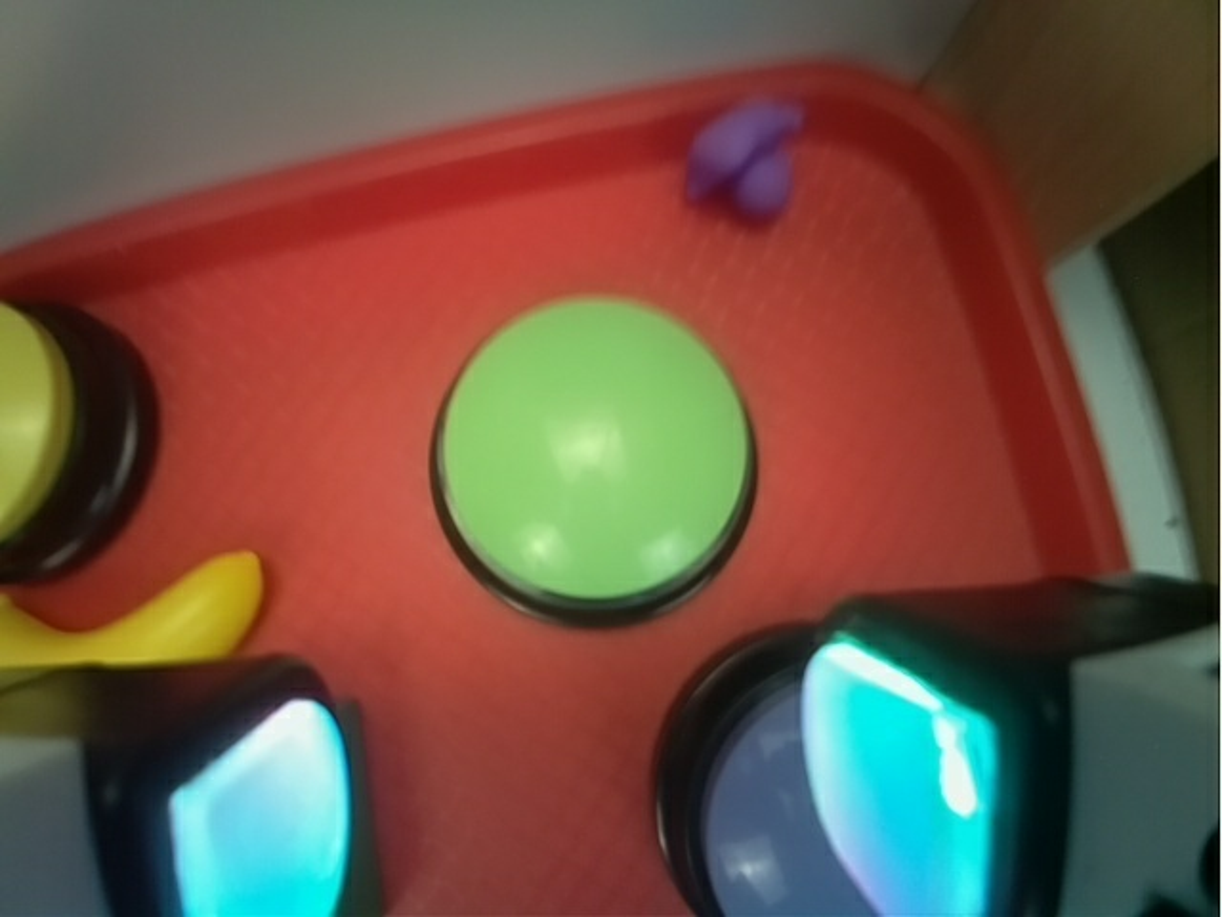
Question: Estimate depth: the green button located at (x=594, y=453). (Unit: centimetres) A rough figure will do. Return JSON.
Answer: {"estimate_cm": 14}

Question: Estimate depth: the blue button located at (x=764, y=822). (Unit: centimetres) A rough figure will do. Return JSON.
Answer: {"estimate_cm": 13}

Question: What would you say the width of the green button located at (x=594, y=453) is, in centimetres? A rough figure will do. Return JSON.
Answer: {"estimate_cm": 7}

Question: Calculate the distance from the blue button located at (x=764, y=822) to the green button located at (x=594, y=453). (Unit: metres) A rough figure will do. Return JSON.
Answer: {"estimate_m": 0.09}

